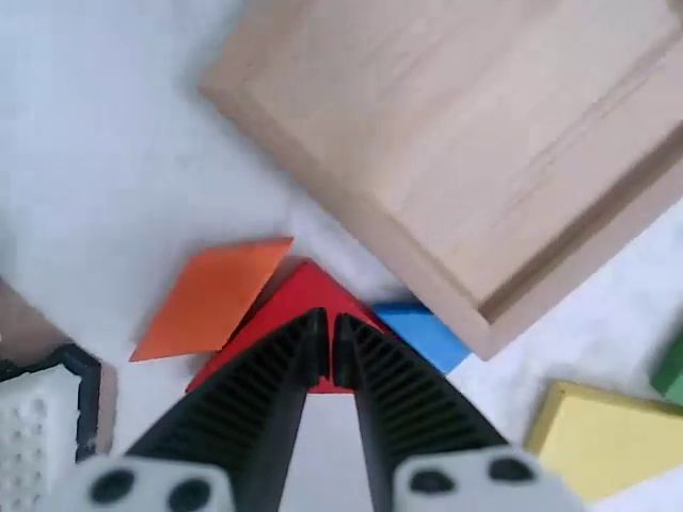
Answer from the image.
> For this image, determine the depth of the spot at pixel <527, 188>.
15.6cm.
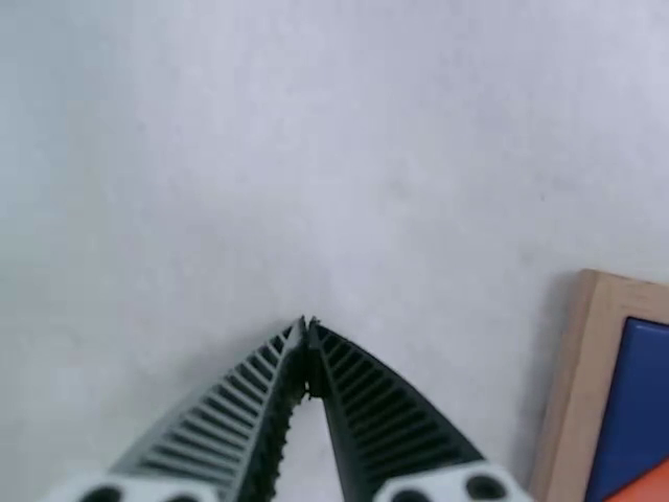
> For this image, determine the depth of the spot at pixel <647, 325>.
12.0cm.
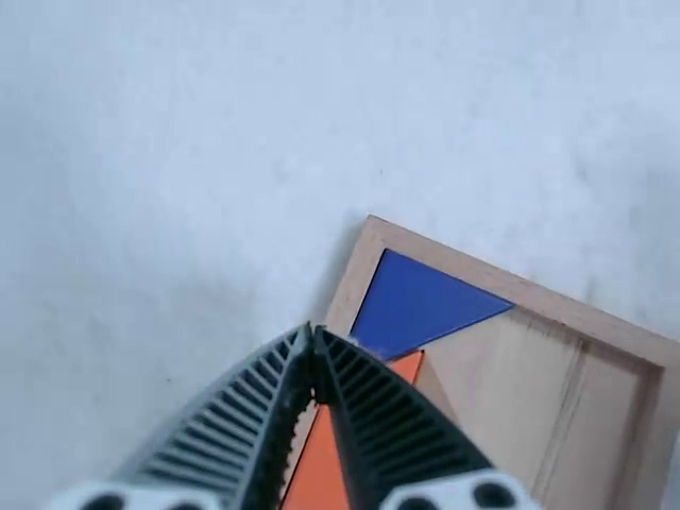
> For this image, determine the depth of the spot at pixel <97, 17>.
18.4cm.
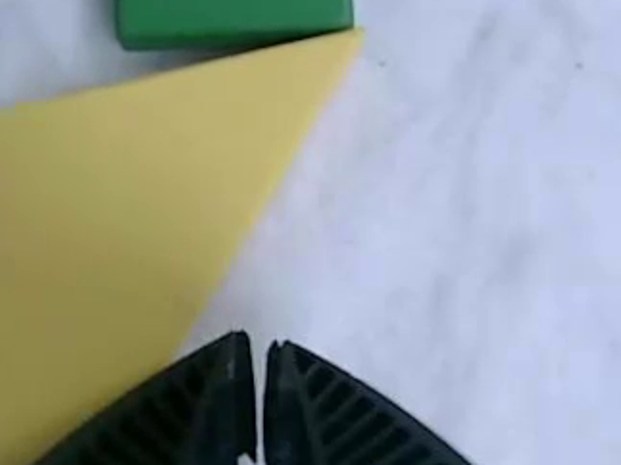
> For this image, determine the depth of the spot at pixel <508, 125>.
14.4cm.
